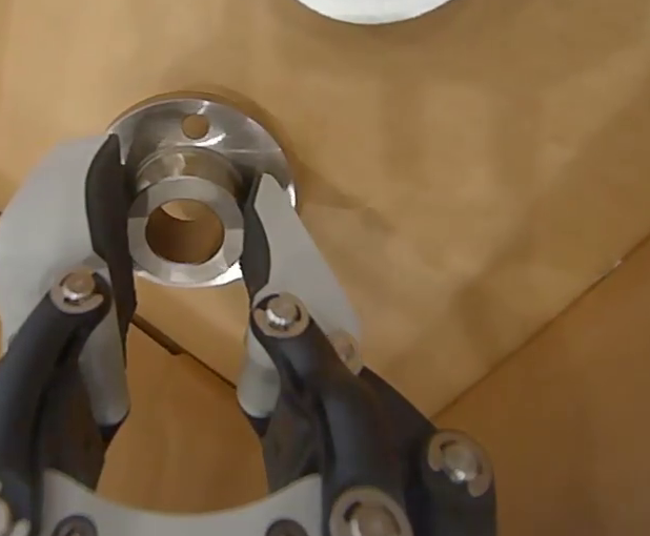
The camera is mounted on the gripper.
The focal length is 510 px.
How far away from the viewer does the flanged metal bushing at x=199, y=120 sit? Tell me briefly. From the viewpoint of this photo, the flanged metal bushing at x=199, y=120 is 12.2 cm away.
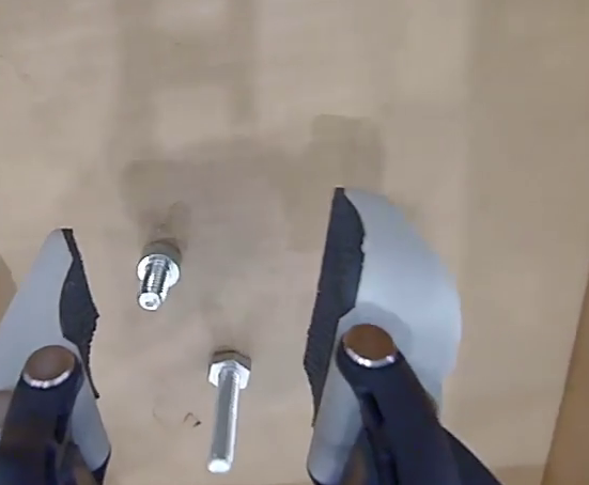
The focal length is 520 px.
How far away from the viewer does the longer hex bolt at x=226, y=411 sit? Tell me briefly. From the viewpoint of this photo, the longer hex bolt at x=226, y=411 is 16.4 cm away.
